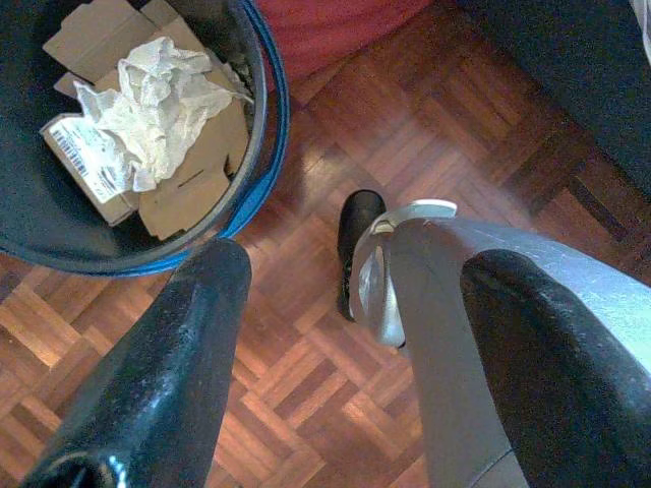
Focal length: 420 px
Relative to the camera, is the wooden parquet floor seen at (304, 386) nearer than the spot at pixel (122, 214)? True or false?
false
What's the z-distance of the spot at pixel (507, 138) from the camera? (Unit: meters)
0.606m
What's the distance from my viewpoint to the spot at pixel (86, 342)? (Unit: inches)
24.8in
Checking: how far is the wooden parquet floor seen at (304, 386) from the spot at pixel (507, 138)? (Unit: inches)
19.1in
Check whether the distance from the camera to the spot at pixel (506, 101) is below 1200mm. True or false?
true
